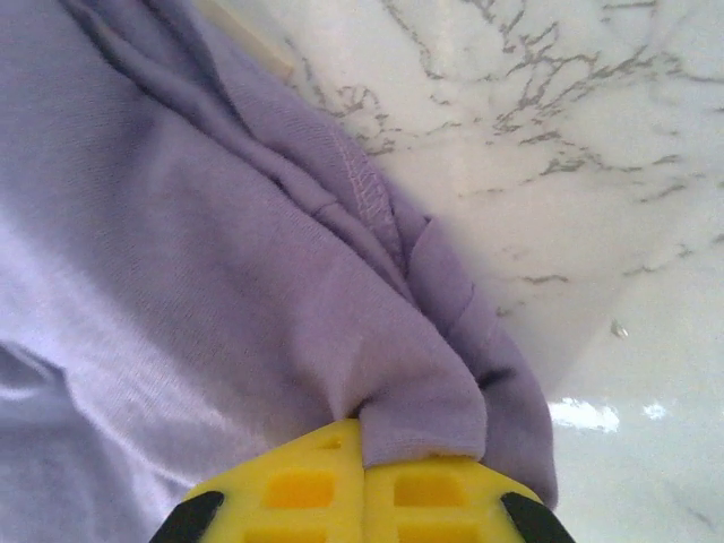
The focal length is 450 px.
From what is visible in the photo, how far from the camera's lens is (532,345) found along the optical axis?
9.8 cm

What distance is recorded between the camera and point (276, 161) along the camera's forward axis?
0.330ft

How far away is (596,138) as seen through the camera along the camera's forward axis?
82mm

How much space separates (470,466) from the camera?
0.072m

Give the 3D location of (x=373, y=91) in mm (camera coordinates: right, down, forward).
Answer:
(3, -40, 95)

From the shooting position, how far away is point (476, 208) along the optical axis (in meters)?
0.094

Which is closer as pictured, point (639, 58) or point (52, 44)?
point (639, 58)

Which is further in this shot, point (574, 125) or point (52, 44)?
point (52, 44)

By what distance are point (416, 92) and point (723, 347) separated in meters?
0.078

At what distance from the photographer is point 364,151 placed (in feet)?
0.328

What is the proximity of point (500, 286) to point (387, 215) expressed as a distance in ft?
0.096

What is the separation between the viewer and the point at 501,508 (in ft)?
0.197

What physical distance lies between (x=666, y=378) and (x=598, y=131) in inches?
2.02

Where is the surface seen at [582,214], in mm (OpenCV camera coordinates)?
(43, -12, 87)

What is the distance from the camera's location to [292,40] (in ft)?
0.324

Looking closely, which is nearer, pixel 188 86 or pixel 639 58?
pixel 639 58

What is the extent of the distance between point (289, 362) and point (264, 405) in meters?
0.012

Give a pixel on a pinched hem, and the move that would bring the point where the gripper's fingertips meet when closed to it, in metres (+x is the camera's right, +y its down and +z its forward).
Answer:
(441, 396), offset (0.014, -0.013, -0.010)
